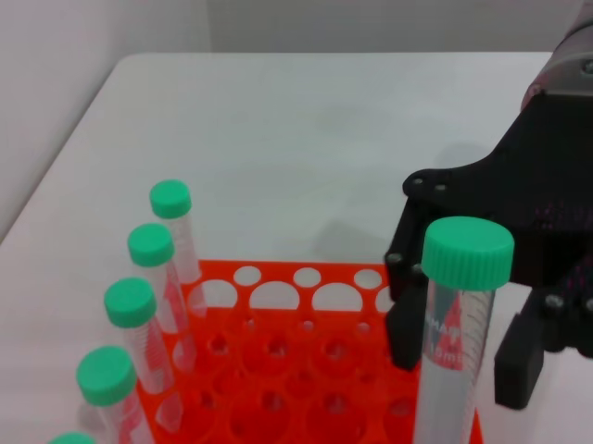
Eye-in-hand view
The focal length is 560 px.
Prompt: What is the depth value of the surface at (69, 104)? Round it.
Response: Approx. 59 cm

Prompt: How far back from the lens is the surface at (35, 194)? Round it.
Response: Approx. 50 cm

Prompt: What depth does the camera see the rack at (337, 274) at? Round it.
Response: Approx. 34 cm

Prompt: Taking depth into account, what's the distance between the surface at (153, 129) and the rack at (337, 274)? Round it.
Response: Approx. 31 cm

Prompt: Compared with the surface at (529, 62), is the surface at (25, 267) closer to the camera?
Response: Yes

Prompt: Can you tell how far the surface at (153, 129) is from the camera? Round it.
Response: Approx. 57 cm

